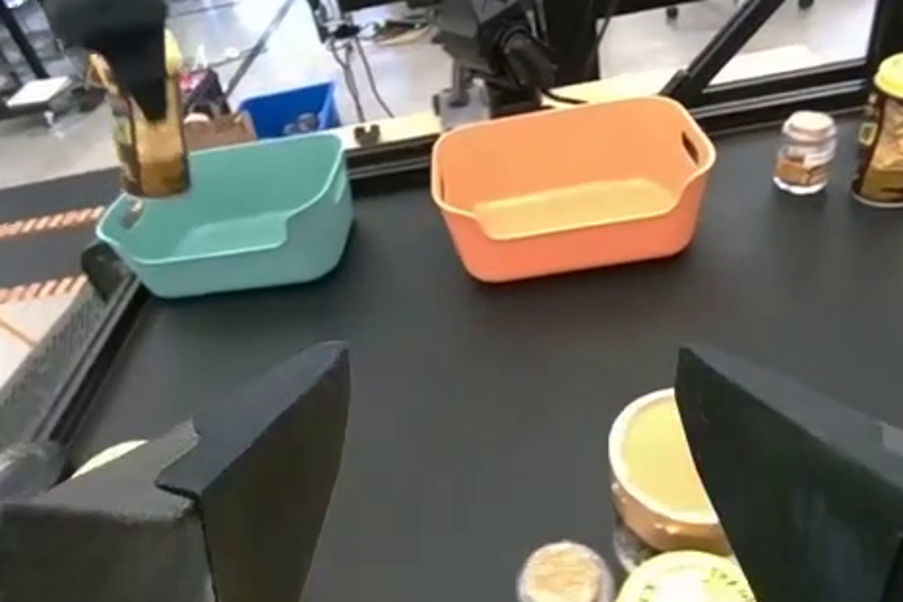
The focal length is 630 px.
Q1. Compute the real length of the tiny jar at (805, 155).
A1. 6.7 centimeters.

